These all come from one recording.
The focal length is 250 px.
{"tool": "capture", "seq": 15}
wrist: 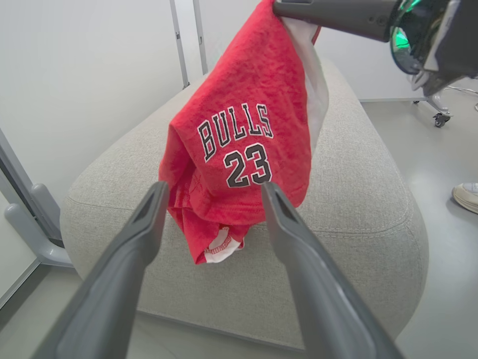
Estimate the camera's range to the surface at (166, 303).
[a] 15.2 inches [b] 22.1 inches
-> a
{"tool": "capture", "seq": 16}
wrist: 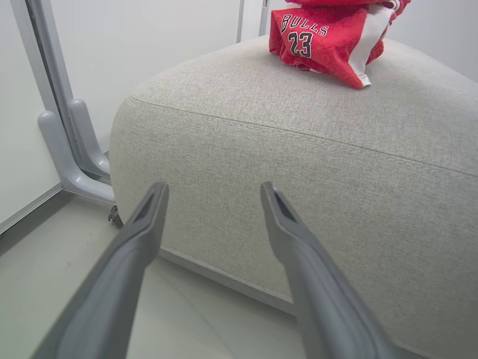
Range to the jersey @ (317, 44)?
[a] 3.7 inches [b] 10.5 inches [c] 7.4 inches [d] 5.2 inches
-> b
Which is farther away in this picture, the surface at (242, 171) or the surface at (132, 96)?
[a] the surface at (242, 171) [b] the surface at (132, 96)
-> b
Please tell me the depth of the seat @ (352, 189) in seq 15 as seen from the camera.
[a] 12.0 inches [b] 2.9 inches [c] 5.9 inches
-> a
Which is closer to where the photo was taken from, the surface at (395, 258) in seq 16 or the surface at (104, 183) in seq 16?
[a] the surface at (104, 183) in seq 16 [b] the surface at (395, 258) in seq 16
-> b
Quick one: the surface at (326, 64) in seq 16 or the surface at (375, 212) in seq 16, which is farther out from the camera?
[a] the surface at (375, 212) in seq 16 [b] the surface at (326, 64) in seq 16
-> b
